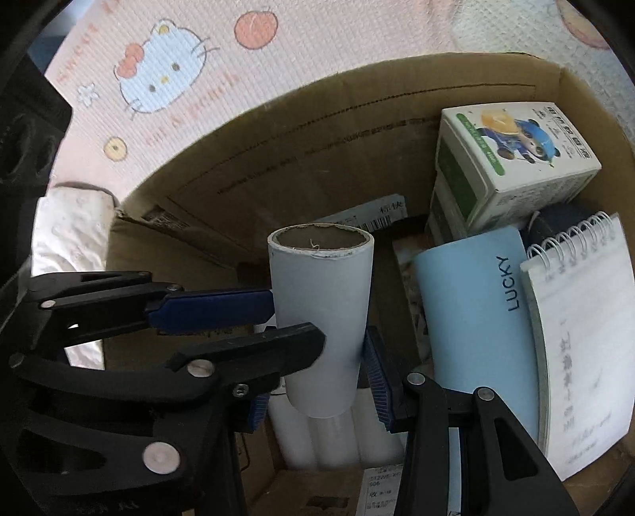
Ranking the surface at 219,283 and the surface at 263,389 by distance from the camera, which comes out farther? The surface at 219,283
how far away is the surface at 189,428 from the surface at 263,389 Approximately 2.9 cm
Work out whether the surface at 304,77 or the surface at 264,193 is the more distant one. The surface at 304,77
